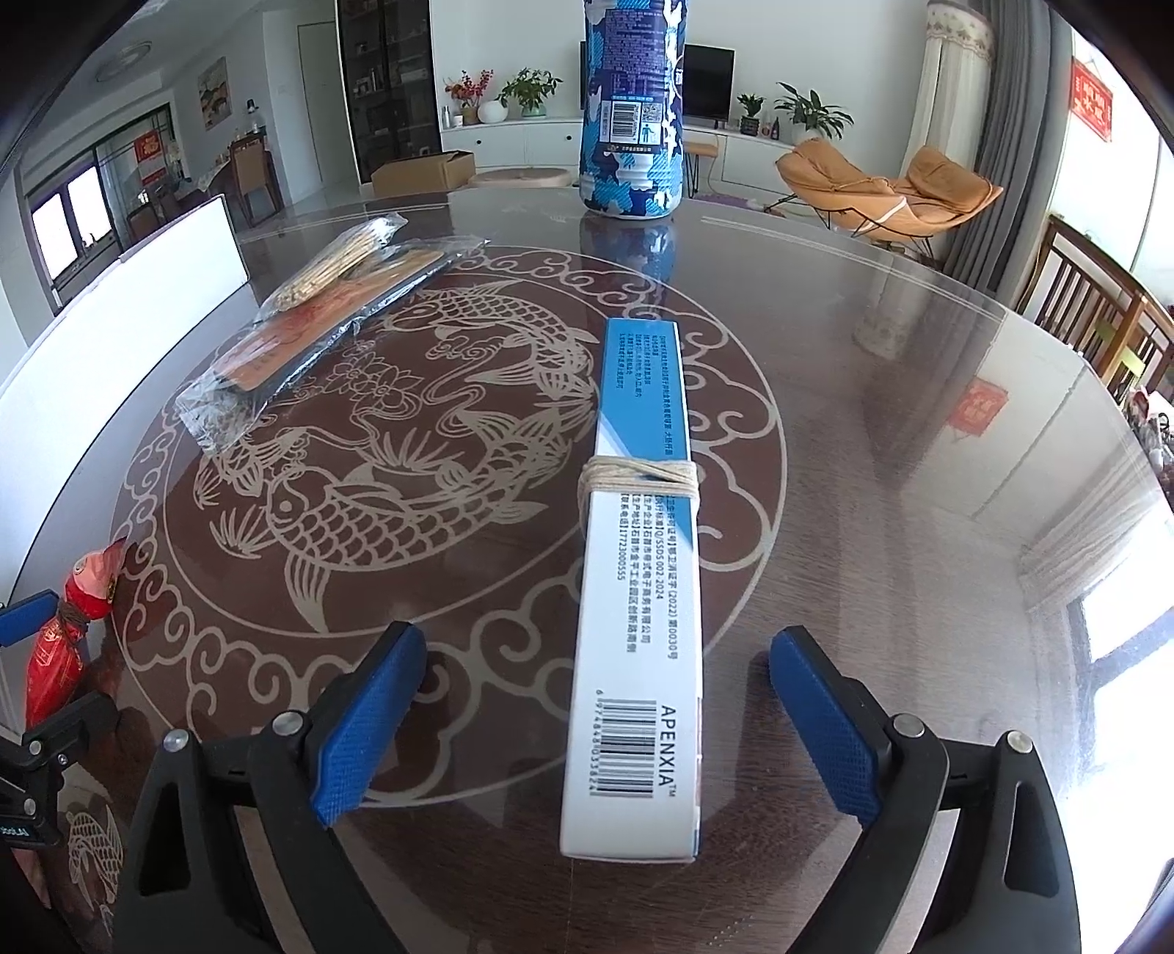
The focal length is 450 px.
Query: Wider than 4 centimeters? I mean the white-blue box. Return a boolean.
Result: false
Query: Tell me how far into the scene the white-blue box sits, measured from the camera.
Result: roughly 8.3 centimeters
